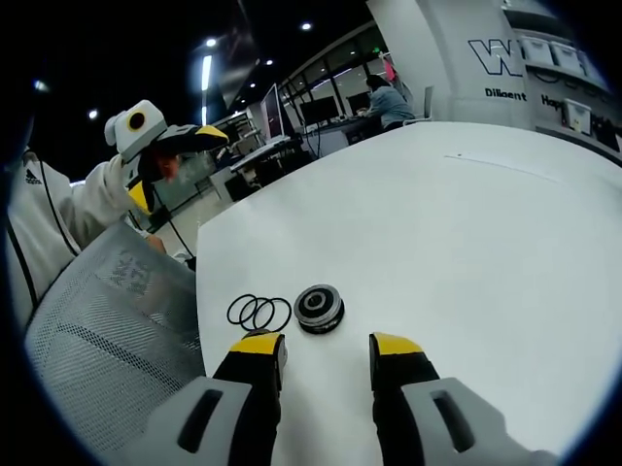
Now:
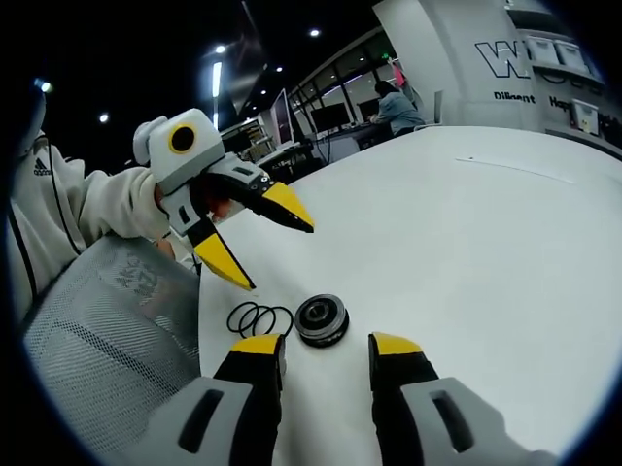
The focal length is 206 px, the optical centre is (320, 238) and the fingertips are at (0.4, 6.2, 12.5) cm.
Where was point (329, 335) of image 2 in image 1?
[326, 322]
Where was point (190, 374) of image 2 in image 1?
[191, 367]
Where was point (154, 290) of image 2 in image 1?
[146, 288]
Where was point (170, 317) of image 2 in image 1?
[167, 314]
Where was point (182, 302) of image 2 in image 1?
[177, 297]
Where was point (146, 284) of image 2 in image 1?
[138, 282]
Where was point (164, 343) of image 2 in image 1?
[164, 339]
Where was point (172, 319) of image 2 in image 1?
[169, 315]
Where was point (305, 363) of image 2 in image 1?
[304, 350]
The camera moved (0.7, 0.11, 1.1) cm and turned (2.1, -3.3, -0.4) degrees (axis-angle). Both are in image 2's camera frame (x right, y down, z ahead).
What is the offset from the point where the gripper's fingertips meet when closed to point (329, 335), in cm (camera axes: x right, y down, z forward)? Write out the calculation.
In image 1: (326, 322)
Lens distortion: small
With the camera's turn undone = (326, 322) rotated by (-2.1, 3.3, 0.4) degrees = (337, 331)
Shift in x = 337 - 329 = 8 px, too small to triangulate
Depth by eye ~ 13.7 cm
Right of the camera ~ 0.7 cm
Down from the camera ~ 7.0 cm
Offset = (right, down, depth) - fingertips = (0.7, 7.0, 13.7) - (0.4, 6.2, 12.5) = (0.3, 0.8, 1.2) cm
Between the fingers? maybe
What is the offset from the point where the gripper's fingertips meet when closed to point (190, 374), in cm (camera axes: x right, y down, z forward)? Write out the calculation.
In image 1: (191, 367)
Lens distortion: too large to triangulate
Depth by eye ~ 16.2 cm
Right of the camera ~ -15.0 cm
Down from the camera ~ 15.7 cm
Offset = (right, down, depth) - fingertips = (-15.0, 15.7, 16.2) - (0.4, 6.2, 12.5) = (-15.4, 9.5, 3.7) cm
Between the fingers? no
